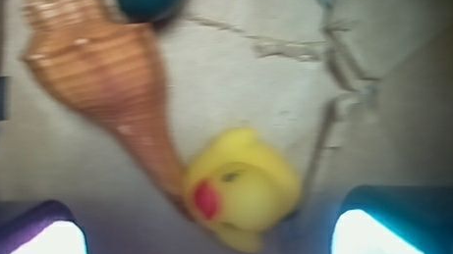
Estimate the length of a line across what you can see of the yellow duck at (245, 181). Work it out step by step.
Actual size ≈ 2.9 cm
Endpoints: (206, 226), (273, 149)
Size in pixels = √((273 - 206)² + (226 - 149)²) = 102 px
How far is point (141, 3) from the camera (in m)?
0.087
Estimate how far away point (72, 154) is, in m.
0.099
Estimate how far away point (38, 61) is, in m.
0.076
